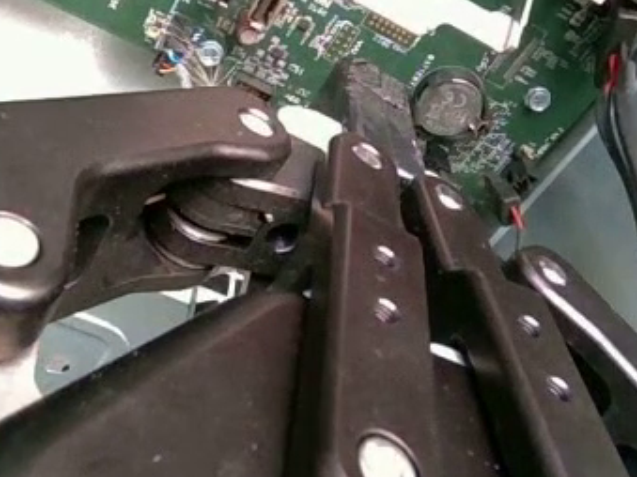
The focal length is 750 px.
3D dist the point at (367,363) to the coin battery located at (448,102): 0.16 meters
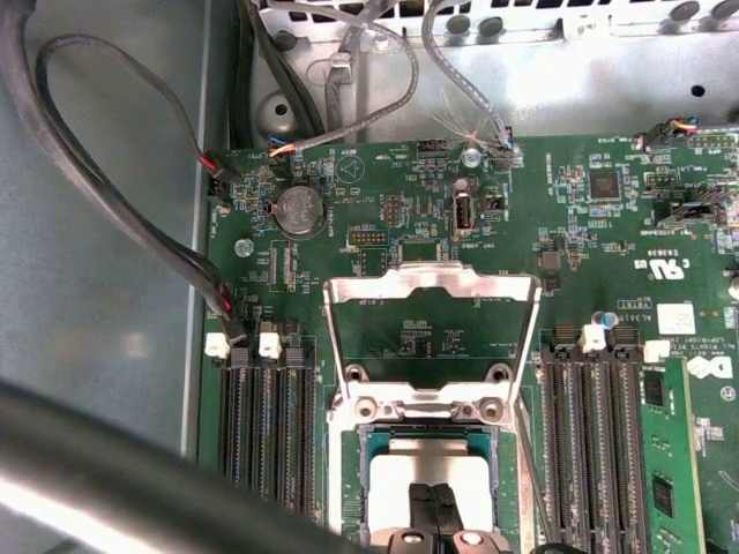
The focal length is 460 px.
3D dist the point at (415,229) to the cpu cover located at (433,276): 0.07 meters
